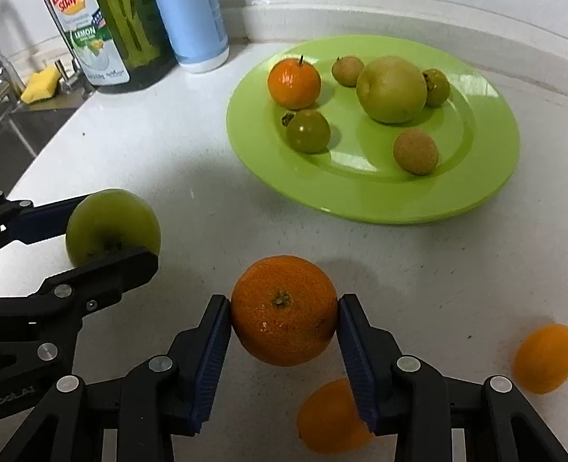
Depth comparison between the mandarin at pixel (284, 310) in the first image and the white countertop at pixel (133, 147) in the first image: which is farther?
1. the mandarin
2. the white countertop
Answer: 2
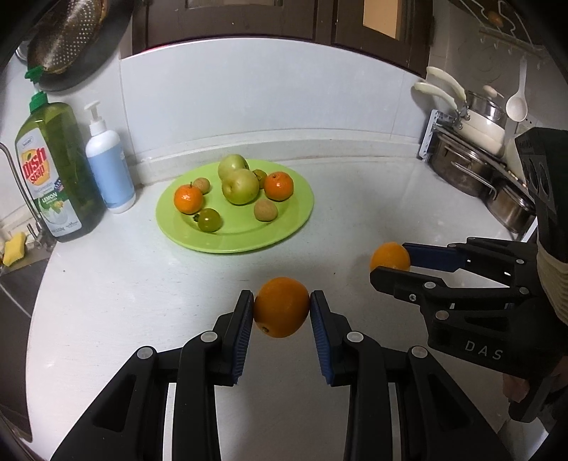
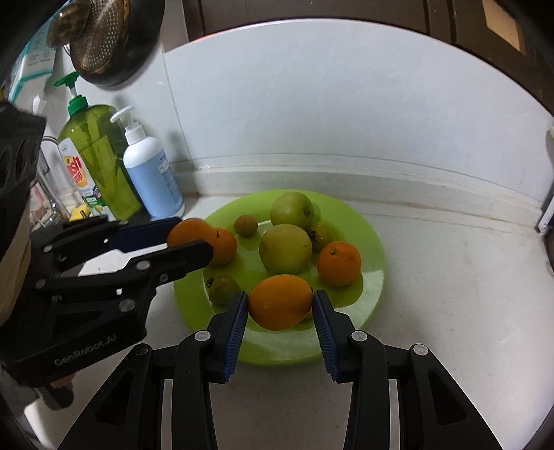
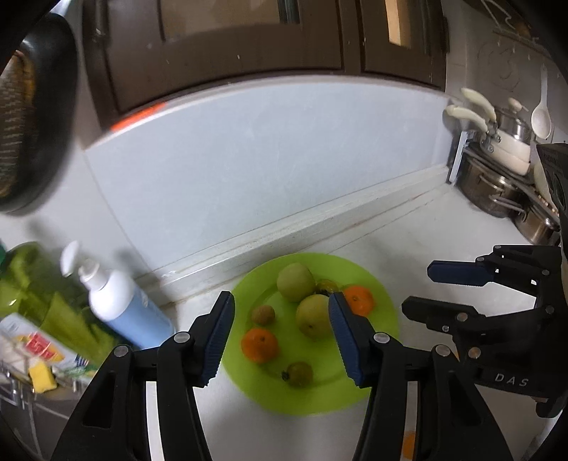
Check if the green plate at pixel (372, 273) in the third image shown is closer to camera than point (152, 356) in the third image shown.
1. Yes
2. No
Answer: 2
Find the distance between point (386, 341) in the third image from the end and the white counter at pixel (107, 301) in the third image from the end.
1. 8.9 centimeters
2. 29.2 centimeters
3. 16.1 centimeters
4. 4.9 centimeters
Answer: 2
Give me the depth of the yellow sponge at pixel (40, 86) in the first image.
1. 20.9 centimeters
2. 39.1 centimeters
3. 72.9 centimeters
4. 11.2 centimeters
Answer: 2
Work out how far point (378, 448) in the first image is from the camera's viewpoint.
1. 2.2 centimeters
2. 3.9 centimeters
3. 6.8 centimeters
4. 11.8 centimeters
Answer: 4
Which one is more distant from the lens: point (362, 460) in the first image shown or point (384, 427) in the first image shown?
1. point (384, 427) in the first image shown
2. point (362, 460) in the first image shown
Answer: 2
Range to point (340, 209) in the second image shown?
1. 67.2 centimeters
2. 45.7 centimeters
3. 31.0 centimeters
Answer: 3
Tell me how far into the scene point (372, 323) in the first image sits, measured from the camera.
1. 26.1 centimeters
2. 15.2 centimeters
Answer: 2
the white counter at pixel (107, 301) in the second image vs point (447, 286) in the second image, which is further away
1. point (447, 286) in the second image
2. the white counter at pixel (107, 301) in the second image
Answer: 2
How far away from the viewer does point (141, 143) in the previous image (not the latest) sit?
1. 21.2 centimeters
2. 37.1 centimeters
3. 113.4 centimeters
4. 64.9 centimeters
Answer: 1
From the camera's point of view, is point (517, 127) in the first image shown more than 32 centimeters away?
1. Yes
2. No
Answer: 2
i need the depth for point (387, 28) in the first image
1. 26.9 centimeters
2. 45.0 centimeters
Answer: 1
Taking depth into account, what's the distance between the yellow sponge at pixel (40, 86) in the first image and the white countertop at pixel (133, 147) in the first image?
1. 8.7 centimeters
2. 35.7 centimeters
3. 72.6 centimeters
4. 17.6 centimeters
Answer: 2
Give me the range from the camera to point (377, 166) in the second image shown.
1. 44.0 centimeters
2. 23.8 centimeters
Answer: 1
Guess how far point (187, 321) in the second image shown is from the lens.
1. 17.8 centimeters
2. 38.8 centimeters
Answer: 1
